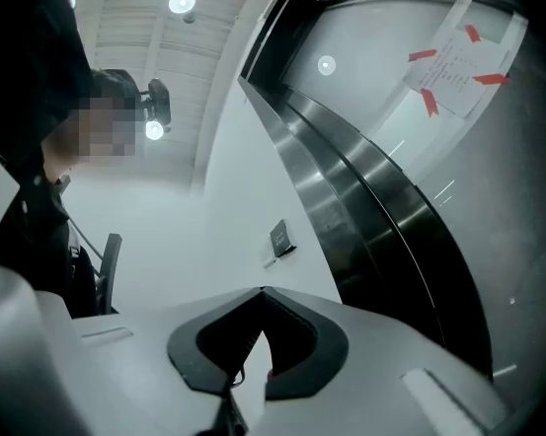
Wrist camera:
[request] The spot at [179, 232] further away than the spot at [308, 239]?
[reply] yep
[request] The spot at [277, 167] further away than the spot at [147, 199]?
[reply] nope
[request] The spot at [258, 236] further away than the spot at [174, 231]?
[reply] nope
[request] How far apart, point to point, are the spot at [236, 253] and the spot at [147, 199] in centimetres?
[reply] 390.1
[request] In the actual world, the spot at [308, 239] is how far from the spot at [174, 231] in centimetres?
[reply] 360.9
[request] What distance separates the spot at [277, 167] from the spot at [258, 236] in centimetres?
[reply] 28.0
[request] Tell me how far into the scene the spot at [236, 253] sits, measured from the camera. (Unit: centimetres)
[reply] 82.4
